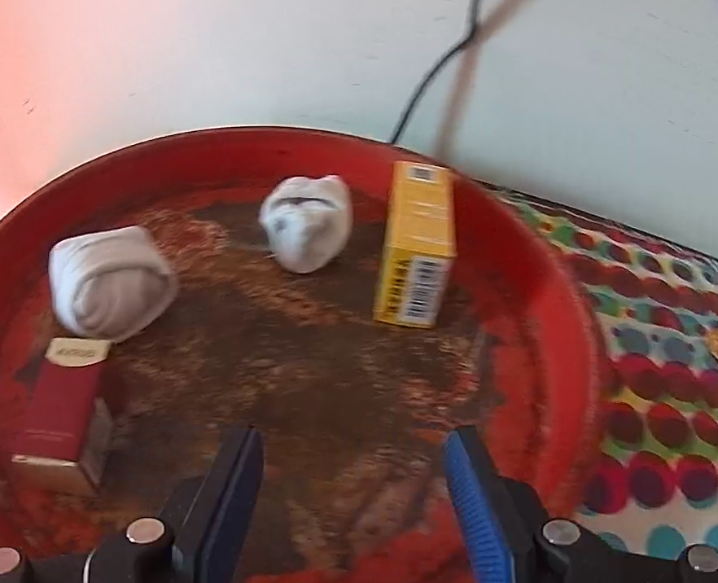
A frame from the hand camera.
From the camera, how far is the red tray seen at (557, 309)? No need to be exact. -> 25 cm
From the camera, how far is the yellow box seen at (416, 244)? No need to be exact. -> 22 cm
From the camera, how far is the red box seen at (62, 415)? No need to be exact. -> 16 cm
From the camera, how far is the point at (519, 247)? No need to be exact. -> 28 cm
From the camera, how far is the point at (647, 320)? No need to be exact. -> 28 cm
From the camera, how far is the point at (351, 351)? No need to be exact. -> 24 cm
